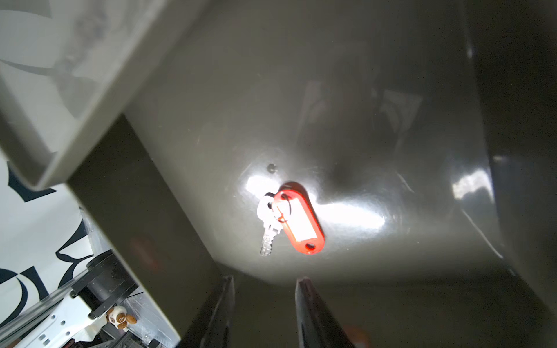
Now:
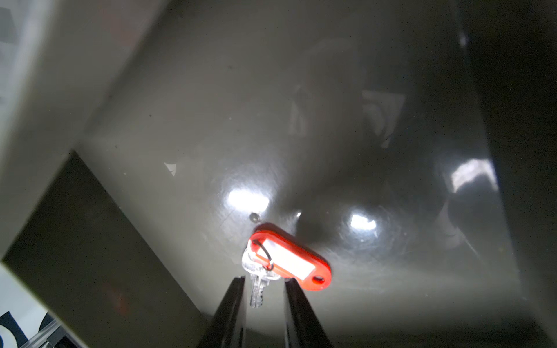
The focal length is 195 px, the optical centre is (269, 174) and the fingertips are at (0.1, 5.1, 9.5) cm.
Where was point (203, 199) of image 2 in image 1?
[228, 156]
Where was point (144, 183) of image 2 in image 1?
[177, 138]
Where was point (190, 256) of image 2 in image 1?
[212, 207]
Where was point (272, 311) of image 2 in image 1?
[279, 259]
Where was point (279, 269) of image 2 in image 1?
[287, 227]
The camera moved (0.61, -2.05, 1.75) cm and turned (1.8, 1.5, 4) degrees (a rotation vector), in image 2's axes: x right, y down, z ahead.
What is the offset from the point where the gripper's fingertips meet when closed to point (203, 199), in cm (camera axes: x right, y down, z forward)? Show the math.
In image 1: (228, 156)
Lens distortion: small, but non-square pixels can throw off triangulation
Estimated depth ~ 11.0 cm
Right of the camera = (x - centre x) * depth / focal length = (203 - 269) * 11.0 / 195 = -3.7 cm
Down from the camera = (y - centre y) * depth / focal length = (199 - 174) * 11.0 / 195 = 1.4 cm
Offset = (right, down, depth) - fingertips = (-3.7, 1.4, 11.0) - (0.1, 5.1, 9.5) = (-3.8, -3.7, 1.5) cm
Between the fingers? no
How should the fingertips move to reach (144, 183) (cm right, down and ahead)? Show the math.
In image 1: (177, 138)
Lens distortion: small, but non-square pixels can throw off triangulation
Estimated depth ~ 11.9 cm
Right of the camera = (x - centre x) * depth / focal length = (144 - 269) * 11.9 / 195 = -7.6 cm
Down from the camera = (y - centre y) * depth / focal length = (183 - 174) * 11.9 / 195 = 0.5 cm
Offset = (right, down, depth) - fingertips = (-7.6, 0.5, 11.9) - (0.1, 5.1, 9.5) = (-7.7, -4.6, 2.4) cm
Between the fingers? no
